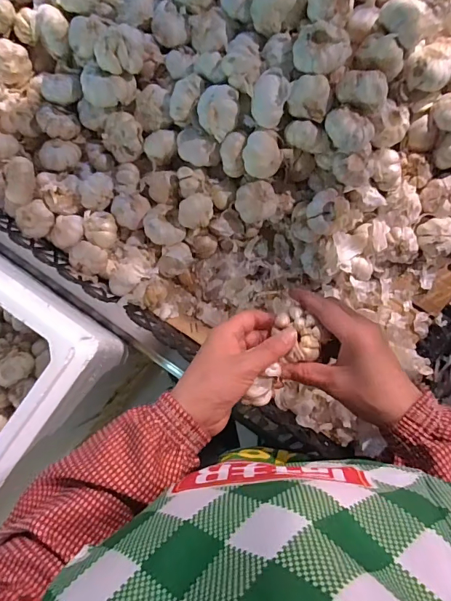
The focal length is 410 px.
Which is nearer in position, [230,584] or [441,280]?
[230,584]

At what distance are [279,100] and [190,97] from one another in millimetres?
116

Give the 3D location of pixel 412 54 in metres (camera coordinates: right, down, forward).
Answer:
(0.216, -0.285, 0.473)

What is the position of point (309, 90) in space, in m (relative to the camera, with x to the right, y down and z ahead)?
(0.096, -0.241, 0.468)

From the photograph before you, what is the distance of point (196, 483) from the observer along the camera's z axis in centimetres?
26.9

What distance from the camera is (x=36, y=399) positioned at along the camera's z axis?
42.0 centimetres

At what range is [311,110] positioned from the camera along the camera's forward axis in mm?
480

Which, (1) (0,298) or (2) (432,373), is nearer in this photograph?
(1) (0,298)

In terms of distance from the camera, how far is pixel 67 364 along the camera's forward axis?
43.1 cm

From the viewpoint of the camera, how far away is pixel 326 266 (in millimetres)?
539

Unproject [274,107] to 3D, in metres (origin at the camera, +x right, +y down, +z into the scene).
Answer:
(0.058, -0.228, 0.482)

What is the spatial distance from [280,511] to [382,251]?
42.7 cm

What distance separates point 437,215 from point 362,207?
0.098 m

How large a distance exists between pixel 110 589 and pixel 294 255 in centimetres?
46.5

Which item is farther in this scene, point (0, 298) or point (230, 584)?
point (0, 298)

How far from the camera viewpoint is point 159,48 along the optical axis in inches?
21.32

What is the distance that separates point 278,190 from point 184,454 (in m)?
0.375

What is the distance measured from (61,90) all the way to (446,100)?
491 millimetres

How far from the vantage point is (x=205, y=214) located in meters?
0.538

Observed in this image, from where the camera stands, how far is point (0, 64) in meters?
0.558

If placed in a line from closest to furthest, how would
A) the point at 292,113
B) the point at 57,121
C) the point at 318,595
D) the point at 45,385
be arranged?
the point at 318,595, the point at 45,385, the point at 292,113, the point at 57,121

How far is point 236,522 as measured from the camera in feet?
0.679

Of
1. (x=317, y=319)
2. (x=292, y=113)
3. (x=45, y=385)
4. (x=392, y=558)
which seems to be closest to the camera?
(x=392, y=558)
